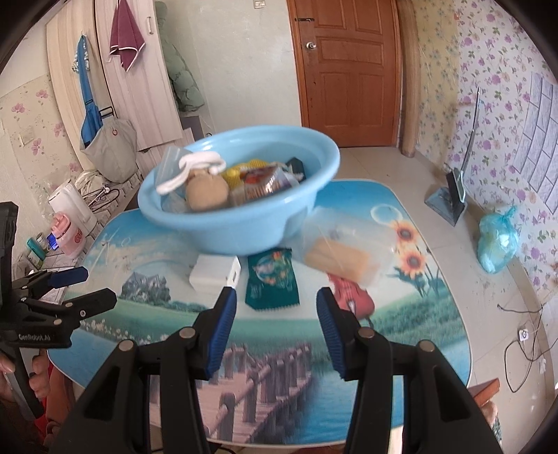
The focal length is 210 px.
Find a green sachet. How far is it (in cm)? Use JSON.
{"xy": [272, 279], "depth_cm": 21.4}
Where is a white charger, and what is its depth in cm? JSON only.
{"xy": [215, 272], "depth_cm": 20.9}
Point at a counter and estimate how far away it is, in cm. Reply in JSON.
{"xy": [279, 367], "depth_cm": 15.8}
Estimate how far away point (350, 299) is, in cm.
19.7
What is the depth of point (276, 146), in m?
0.328
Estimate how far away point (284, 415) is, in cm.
12.5
